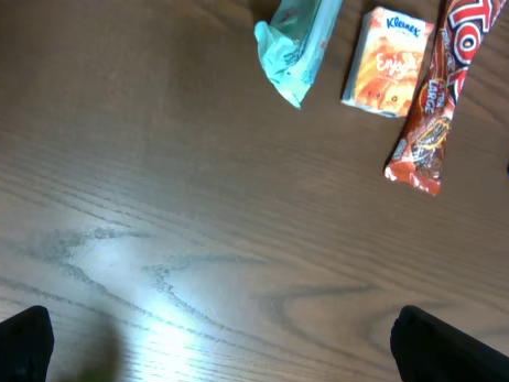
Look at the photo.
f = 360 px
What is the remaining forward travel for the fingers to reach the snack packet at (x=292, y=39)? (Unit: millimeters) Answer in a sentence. Projected onto the approach axis, the distance from the fingertips to the snack packet at (x=292, y=39) comes to 210 millimeters.
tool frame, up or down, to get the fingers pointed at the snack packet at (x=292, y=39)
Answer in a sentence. To aim directly at the snack packet at (x=292, y=39), the end effector must shift, in its own frame, up.
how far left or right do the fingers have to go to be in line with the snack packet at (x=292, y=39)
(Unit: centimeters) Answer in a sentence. Measured sideways from the fingers, the position of the snack packet at (x=292, y=39) is 5.1 centimeters right.
